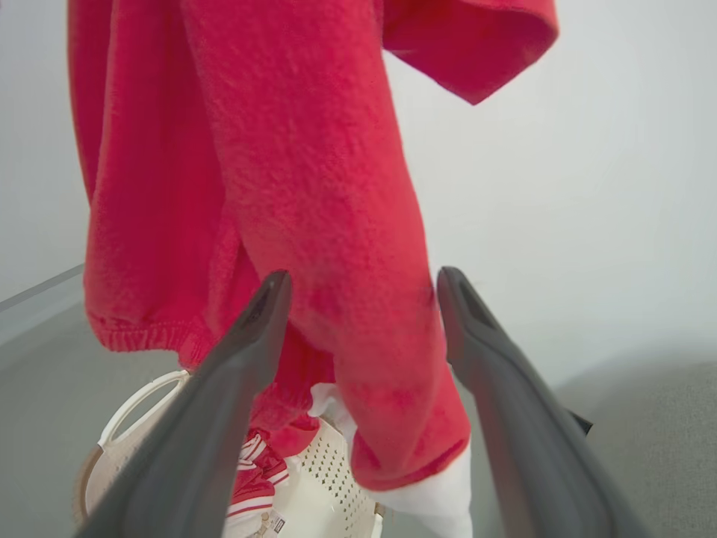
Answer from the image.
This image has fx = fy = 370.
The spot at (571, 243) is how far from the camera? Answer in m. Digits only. 0.493
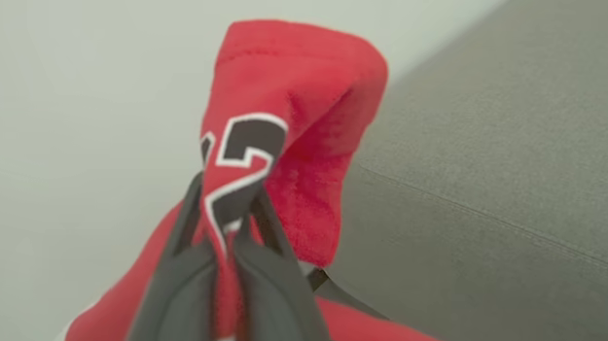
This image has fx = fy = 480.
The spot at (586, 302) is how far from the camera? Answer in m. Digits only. 0.491
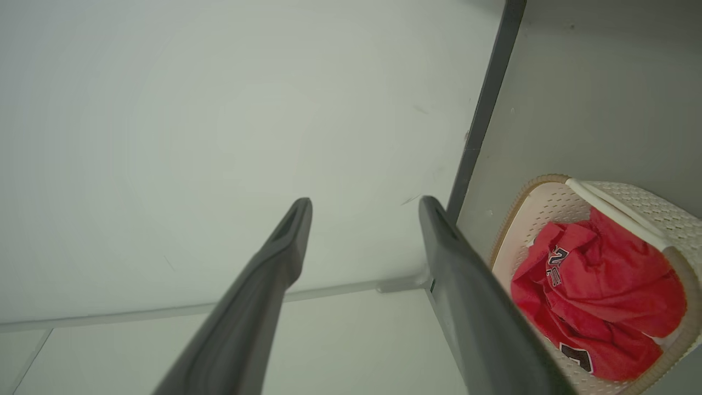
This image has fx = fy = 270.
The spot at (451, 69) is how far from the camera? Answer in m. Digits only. 0.572
